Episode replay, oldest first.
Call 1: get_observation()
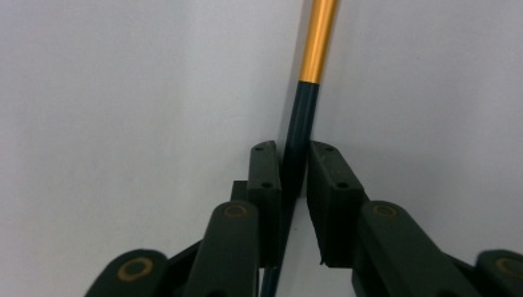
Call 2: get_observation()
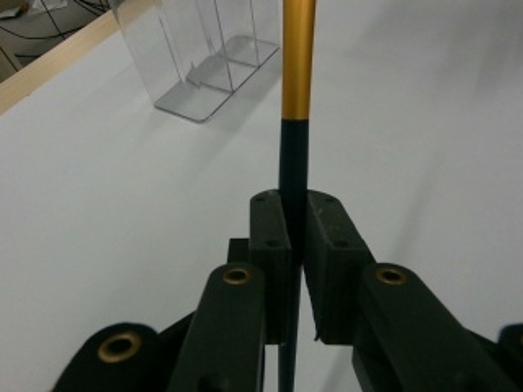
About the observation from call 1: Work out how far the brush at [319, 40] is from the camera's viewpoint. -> 100 millimetres or so.
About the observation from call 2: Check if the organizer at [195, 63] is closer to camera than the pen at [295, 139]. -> no
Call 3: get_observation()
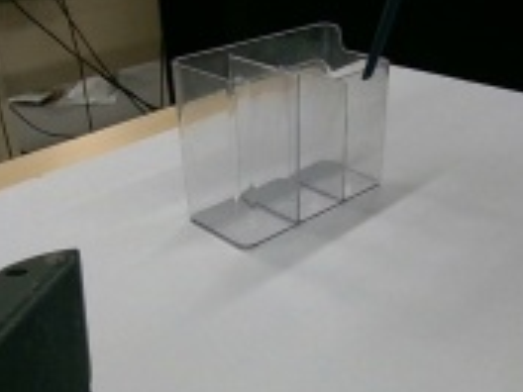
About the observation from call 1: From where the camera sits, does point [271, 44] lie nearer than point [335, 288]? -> yes
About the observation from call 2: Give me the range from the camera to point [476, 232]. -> Depth: 200 millimetres.
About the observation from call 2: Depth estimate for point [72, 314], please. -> Its depth is about 195 millimetres.
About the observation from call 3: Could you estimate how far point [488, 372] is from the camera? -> 276 millimetres from the camera.
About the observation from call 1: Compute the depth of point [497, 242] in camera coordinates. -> It's about 118 millimetres away.
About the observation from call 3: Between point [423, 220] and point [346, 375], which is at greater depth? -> Looks like point [423, 220].
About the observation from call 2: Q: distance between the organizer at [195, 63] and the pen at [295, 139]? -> It's about 194 millimetres.
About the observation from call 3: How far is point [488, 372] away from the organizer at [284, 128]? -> It comes to 166 millimetres.
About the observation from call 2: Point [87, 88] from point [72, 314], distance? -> roughly 225 millimetres
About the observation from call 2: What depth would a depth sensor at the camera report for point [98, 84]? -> 336 millimetres.
